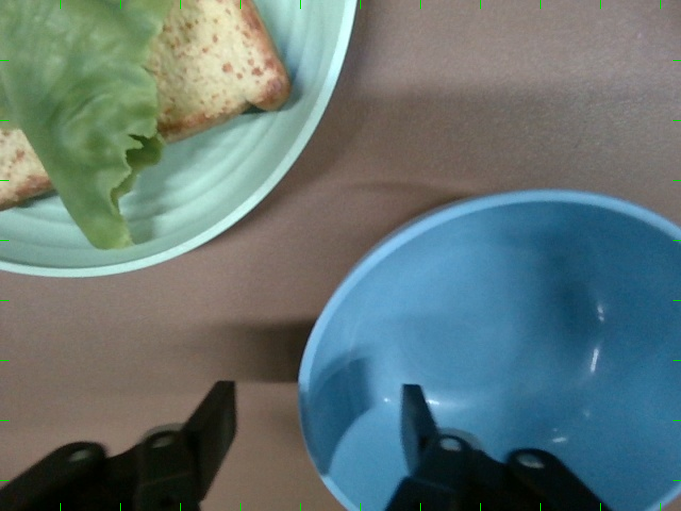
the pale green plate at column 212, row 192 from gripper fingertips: 0.095m.
